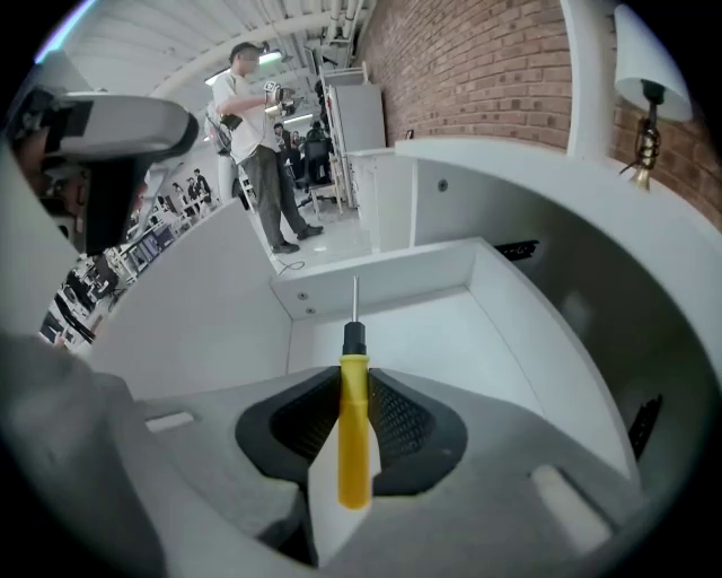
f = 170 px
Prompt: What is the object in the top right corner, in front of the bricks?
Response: A lamp with a white shade

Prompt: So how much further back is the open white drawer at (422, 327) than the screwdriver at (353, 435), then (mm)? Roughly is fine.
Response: about 132 mm

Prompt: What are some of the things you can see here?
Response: Screwdriver, open drawer, lamp, brick wall, people

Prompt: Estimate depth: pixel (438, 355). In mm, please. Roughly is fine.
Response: about 194 mm

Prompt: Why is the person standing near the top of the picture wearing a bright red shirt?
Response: The shirt that person is wearing is actually white, not red.

